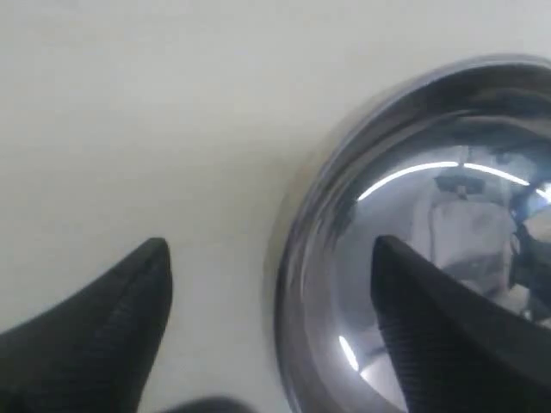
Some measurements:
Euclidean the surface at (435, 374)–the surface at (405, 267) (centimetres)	2.4
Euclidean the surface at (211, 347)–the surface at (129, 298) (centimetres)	8.9
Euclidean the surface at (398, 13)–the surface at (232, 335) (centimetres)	15.8
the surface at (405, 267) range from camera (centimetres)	10.2
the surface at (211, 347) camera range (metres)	0.173
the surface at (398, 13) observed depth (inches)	7.5
